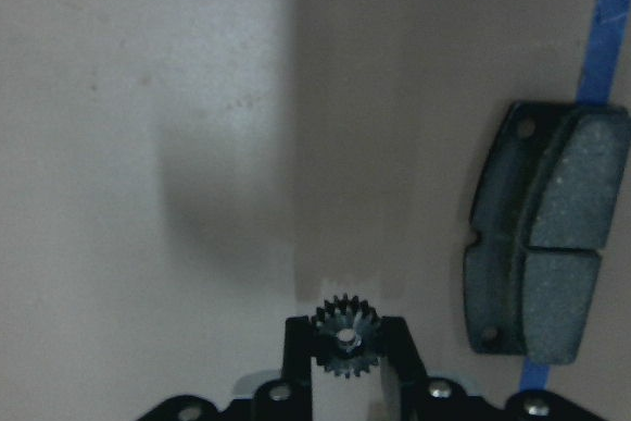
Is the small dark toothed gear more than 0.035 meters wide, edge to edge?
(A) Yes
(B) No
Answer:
(B) No
